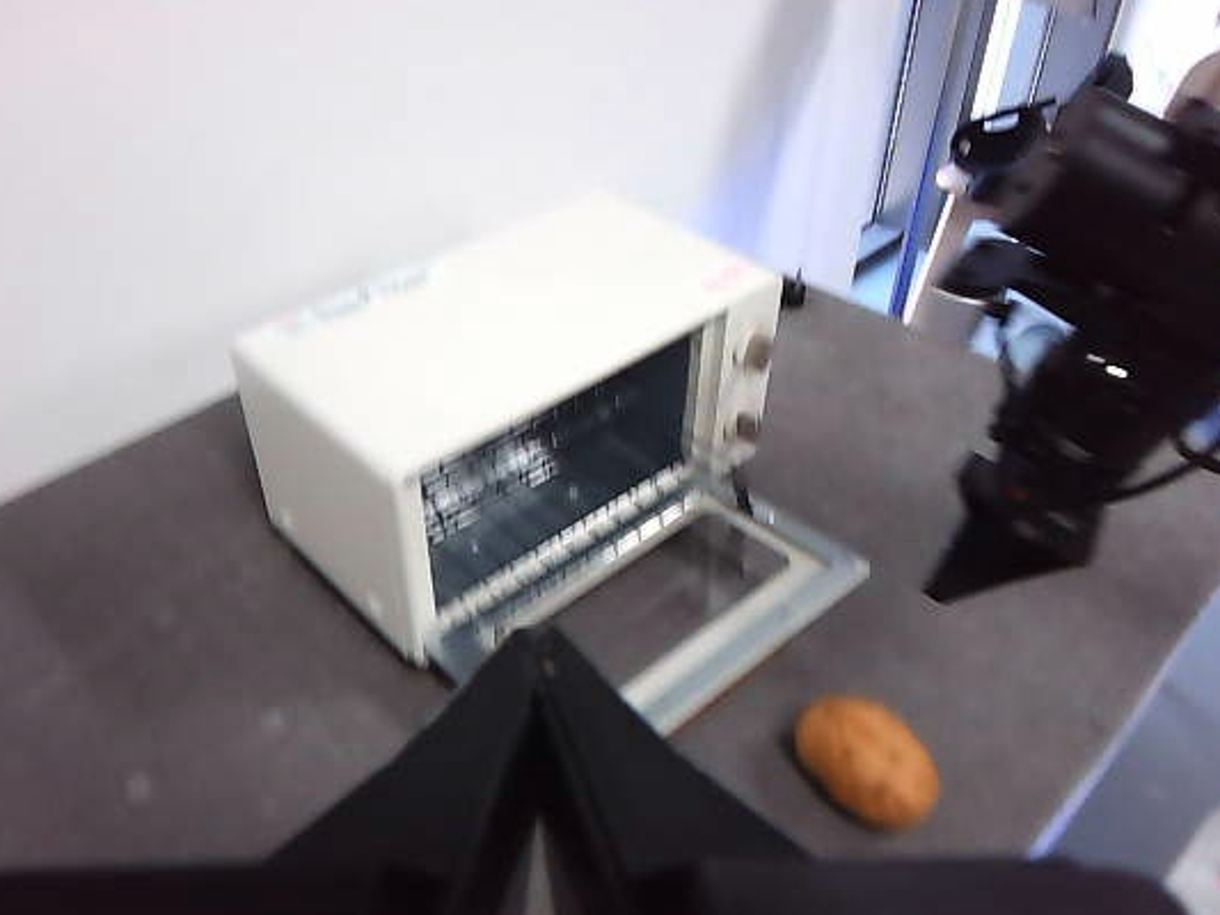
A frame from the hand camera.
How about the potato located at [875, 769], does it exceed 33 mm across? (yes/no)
Yes.

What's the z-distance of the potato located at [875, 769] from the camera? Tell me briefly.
From where the picture was taken, the potato located at [875, 769] is about 62 cm away.

